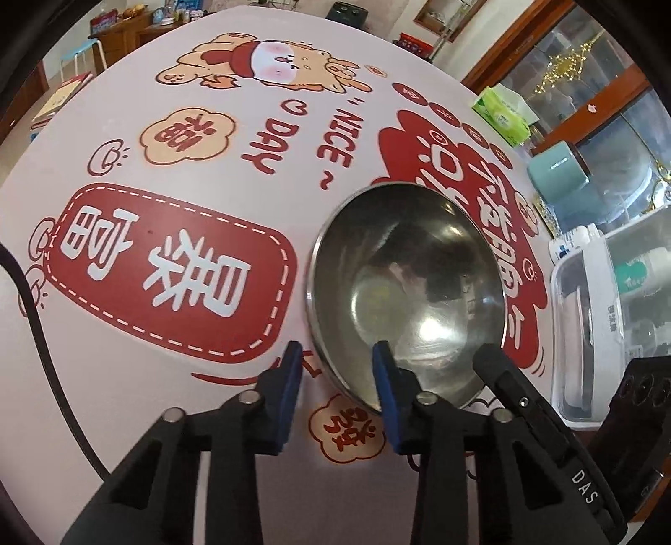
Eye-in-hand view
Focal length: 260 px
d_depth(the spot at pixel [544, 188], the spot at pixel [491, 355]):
25 cm.
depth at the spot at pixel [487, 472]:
5 cm.
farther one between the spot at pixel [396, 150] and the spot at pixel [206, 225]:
The spot at pixel [396, 150].
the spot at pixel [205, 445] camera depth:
6 cm.
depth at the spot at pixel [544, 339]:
25 cm.
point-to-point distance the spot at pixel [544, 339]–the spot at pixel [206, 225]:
39 cm.
